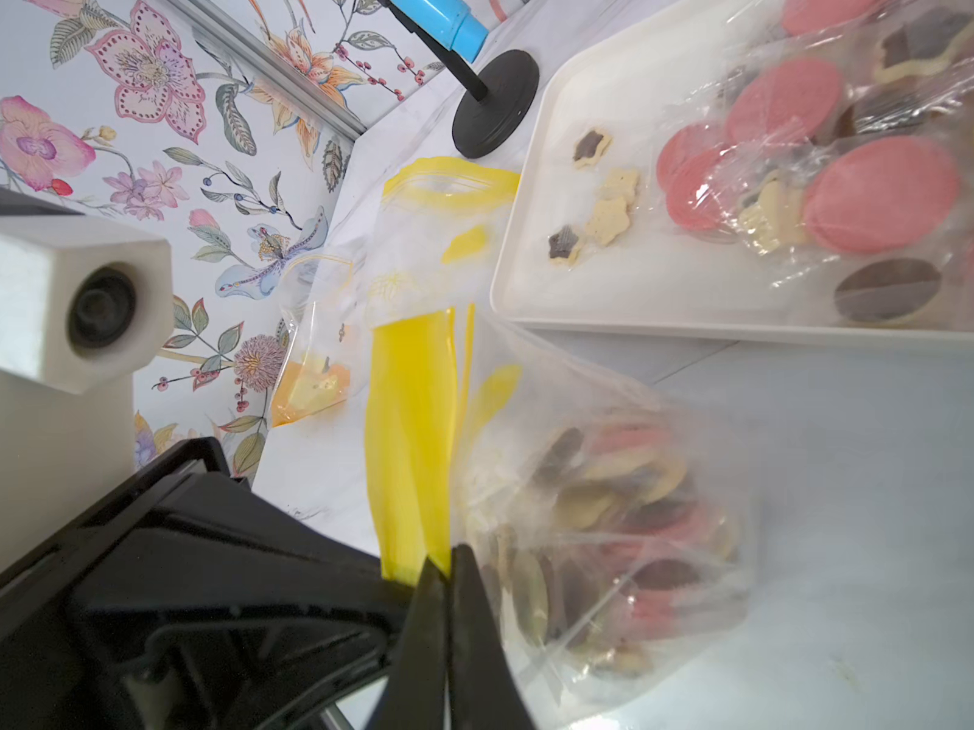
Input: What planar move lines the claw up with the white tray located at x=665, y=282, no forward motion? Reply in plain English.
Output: 133 millimetres right and 11 millimetres up to line up with the white tray located at x=665, y=282.
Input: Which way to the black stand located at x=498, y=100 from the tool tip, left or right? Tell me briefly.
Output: Easy: right.
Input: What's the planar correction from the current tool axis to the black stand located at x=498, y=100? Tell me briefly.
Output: The gripper should go 55 millimetres right and 115 millimetres up.
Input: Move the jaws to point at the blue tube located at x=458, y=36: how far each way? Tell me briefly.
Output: It needs 9 millimetres right and 150 millimetres up.
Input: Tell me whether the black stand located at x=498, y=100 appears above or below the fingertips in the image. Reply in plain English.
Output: In the image, the black stand located at x=498, y=100 is above the fingertips.
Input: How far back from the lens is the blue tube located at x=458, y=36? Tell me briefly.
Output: It's 321 millimetres away.
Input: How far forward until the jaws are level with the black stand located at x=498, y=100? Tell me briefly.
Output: Something like 427 millimetres.
